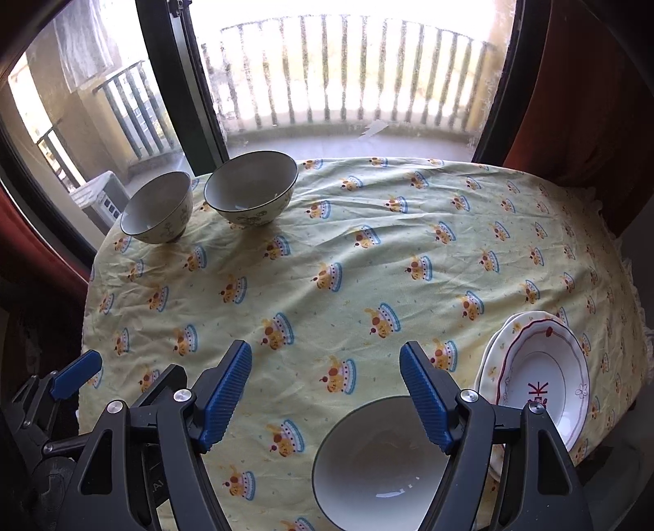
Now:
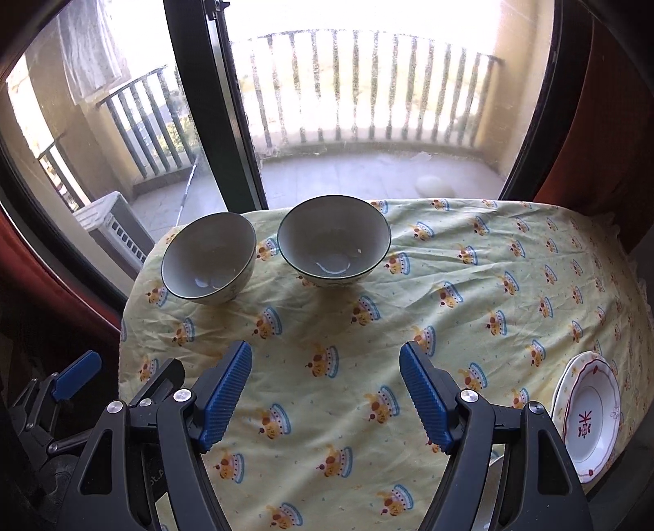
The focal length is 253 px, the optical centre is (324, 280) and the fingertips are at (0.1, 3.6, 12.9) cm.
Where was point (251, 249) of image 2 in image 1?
[187, 197]
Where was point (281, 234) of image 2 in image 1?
[210, 183]
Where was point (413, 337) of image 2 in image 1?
[318, 272]
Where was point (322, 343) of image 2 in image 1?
[235, 274]
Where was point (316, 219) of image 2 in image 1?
[241, 171]
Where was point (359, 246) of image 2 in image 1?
[276, 192]
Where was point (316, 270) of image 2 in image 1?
[231, 208]
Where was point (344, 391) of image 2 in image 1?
[245, 316]
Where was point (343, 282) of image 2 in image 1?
[248, 216]
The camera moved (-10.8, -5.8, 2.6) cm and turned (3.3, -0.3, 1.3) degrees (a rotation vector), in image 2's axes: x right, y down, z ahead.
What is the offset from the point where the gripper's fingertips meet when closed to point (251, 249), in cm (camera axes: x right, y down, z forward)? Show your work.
Same point in image 1: (187, 197)
Lens distortion: too large to triangulate
Depth ≈ 28.3 cm
Right of the camera ≈ -8.5 cm
Down from the camera ≈ -3.5 cm
Offset = (right, down, depth) − fingertips = (-8.5, -3.5, 28.3) − (0.1, 3.6, 12.9) = (-8.6, -7.1, 15.4) cm
Is that point where the fingertips would close? no
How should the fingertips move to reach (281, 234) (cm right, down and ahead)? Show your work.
Same point in image 1: (210, 183)
Lens distortion: too large to triangulate
Depth ≈ 28.0 cm
Right of the camera ≈ -4.9 cm
Down from the camera ≈ -5.2 cm
Offset = (right, down, depth) − fingertips = (-4.9, -5.2, 28.0) − (0.1, 3.6, 12.9) = (-5.0, -8.8, 15.1) cm
Is that point where the fingertips would close? no
